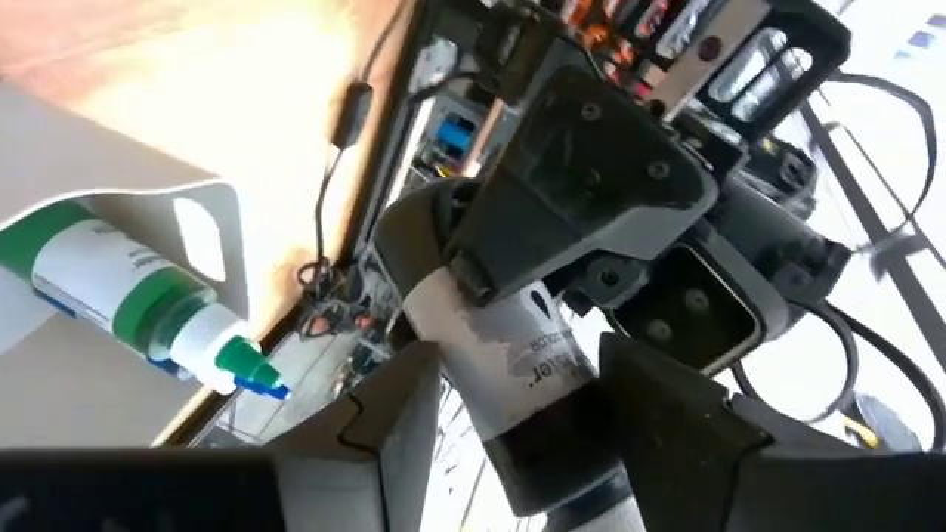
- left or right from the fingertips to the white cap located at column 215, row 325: left
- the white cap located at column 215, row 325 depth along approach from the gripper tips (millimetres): 66
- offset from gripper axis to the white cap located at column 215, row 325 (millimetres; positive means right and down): (-110, 28)
